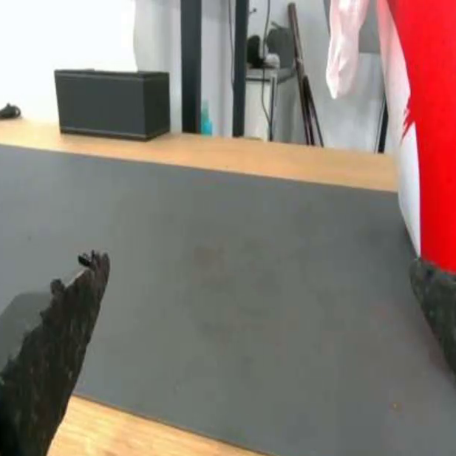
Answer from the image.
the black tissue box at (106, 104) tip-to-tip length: 229 millimeters.
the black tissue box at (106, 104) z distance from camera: 721 millimeters.
